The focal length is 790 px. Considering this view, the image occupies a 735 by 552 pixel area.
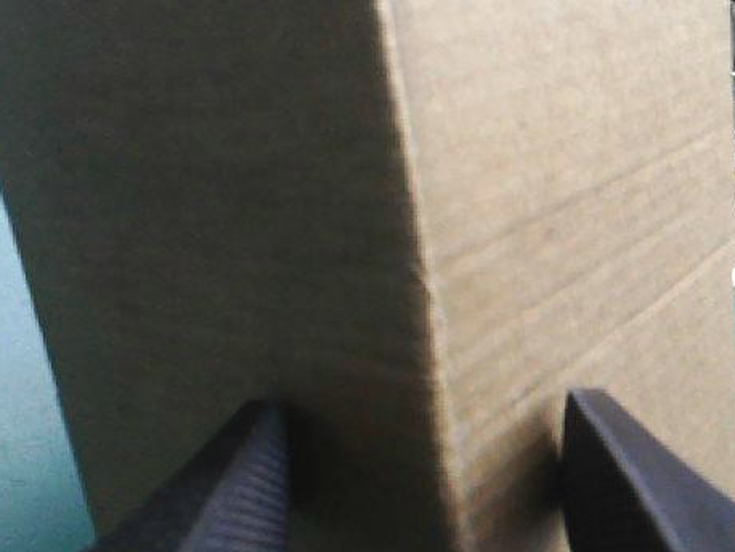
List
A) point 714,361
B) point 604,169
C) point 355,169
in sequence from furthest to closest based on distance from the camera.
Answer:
point 714,361, point 604,169, point 355,169

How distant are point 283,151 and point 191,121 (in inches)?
0.73

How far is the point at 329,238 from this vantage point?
0.343 ft

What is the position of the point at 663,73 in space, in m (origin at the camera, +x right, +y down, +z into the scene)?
(0.060, -0.041, 0.157)

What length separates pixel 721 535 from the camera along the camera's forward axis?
0.252ft

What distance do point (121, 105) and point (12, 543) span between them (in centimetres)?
33.8

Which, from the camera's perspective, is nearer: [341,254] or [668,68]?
[341,254]

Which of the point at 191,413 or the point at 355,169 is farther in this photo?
the point at 191,413

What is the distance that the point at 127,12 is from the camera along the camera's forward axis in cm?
11.8

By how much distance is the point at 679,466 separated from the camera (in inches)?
3.58

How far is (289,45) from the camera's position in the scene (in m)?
0.100

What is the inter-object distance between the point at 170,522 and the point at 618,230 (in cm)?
9.4

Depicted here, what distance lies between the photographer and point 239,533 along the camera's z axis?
0.310 feet

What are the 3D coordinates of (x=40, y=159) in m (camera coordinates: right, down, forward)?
(-0.058, -0.021, 0.147)

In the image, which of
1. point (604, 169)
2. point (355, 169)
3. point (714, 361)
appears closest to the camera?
point (355, 169)

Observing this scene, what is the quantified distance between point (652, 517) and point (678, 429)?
9.7 cm

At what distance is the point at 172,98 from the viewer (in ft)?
0.386

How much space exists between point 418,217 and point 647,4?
3.32 inches

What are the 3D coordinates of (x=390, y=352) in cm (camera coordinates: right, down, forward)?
(0.3, 1.0, 10.3)

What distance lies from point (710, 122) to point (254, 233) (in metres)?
0.120

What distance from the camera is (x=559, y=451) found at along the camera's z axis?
0.126 m

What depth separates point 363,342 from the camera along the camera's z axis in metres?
0.106

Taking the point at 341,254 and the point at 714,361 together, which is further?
the point at 714,361
